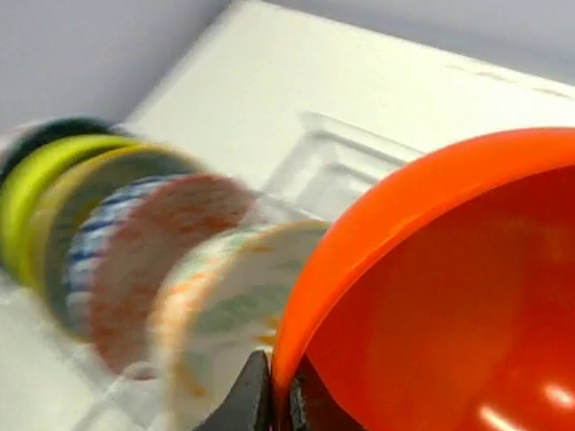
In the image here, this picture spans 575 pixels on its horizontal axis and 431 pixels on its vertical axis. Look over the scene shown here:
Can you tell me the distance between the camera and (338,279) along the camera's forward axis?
118 millimetres

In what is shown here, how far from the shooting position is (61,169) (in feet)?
1.13

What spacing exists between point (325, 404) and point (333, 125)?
66.1cm

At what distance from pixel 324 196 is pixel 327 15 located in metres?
0.31

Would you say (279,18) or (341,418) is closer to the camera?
(341,418)

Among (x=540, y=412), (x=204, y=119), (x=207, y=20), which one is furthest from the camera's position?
(x=207, y=20)

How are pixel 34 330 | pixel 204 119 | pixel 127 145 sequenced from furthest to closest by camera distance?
pixel 204 119 → pixel 34 330 → pixel 127 145

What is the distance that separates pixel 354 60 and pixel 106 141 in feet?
1.66

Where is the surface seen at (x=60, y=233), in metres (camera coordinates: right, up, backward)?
(-0.113, -0.009, -0.312)

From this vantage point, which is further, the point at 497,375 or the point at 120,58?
the point at 120,58

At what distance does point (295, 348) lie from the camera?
0.404ft

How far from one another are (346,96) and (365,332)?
621 mm

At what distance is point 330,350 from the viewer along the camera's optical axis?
170 mm

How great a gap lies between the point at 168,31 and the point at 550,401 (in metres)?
0.88

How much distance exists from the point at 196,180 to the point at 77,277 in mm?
75

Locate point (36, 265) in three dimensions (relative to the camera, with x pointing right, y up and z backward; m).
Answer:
(-0.128, -0.026, -0.318)

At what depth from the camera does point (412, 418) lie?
187 millimetres

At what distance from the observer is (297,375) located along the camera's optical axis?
0.412 ft

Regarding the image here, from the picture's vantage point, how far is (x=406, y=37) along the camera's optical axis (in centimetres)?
80.6

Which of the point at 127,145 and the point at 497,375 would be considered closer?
the point at 497,375

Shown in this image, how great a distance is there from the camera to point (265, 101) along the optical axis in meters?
0.82

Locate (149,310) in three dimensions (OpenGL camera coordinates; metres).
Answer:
(-0.065, -0.045, -0.294)

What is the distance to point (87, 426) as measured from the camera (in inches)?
25.17
